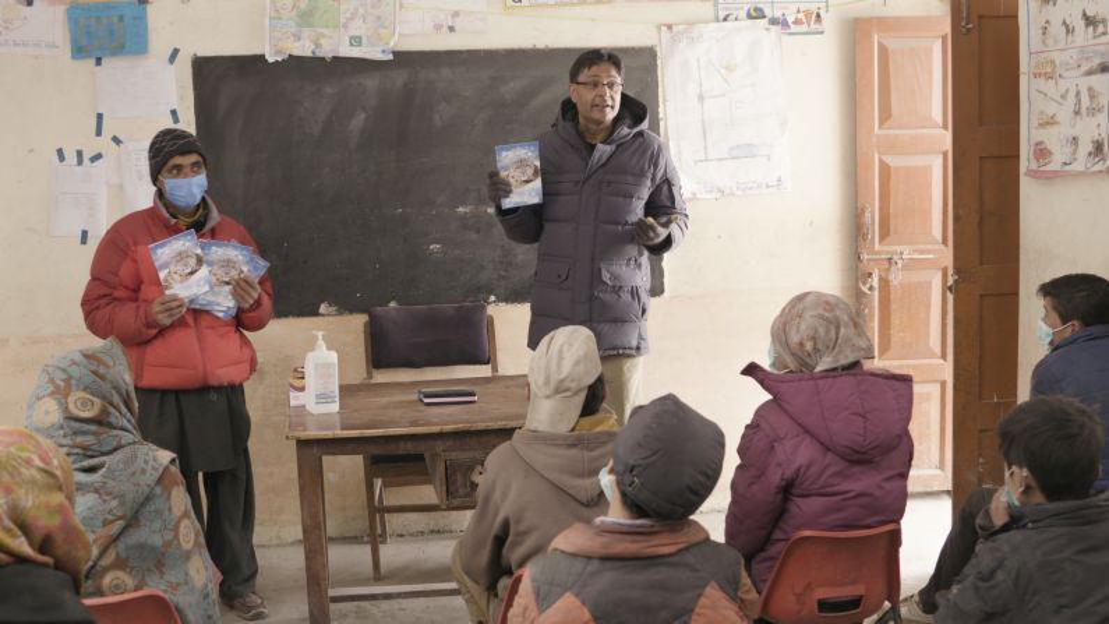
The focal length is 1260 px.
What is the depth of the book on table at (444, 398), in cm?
411.3
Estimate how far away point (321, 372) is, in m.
3.992
